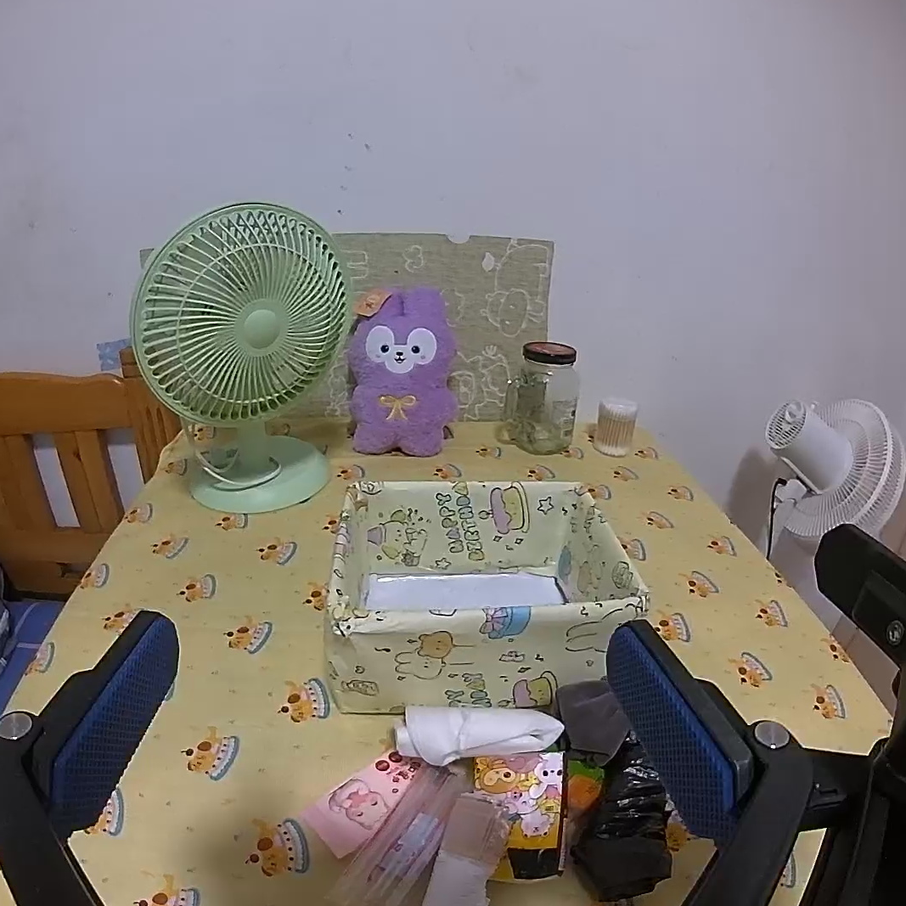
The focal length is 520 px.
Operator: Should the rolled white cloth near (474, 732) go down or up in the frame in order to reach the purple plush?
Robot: up
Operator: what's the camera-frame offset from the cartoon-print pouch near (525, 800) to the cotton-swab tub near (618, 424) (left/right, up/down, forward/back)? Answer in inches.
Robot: right by 9.6, up by 9.2 and forward by 17.4
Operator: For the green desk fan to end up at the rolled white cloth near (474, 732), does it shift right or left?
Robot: right
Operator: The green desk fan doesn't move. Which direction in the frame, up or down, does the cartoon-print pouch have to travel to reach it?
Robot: up
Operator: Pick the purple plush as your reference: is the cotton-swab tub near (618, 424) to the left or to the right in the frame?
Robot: right
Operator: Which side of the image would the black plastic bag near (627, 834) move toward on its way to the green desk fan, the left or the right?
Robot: left
